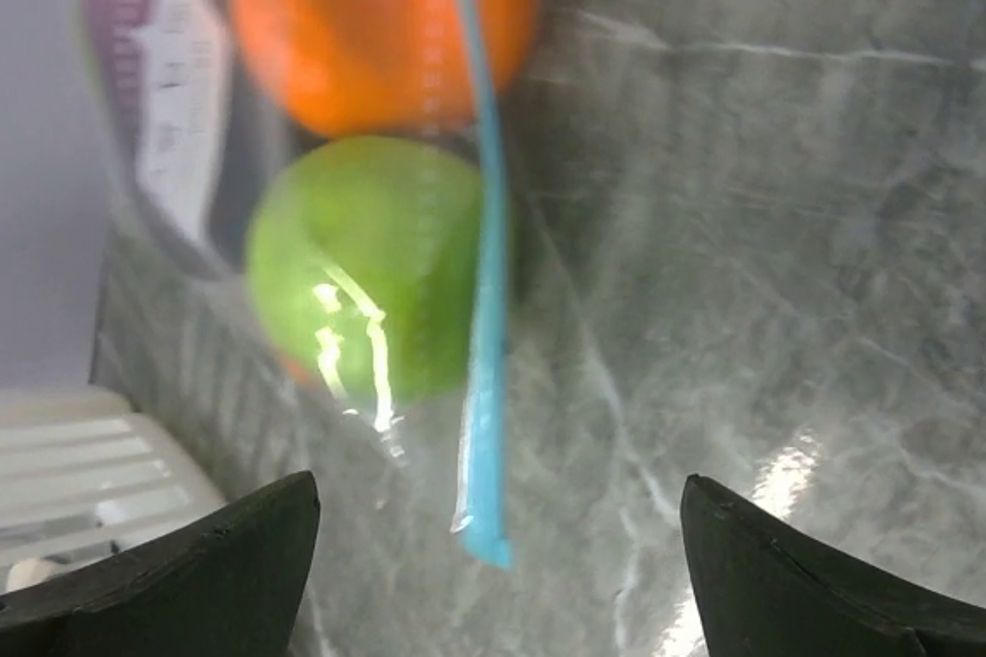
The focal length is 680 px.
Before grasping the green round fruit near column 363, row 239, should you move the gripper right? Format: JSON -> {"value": false}
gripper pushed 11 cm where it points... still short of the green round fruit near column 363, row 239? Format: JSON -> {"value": false}
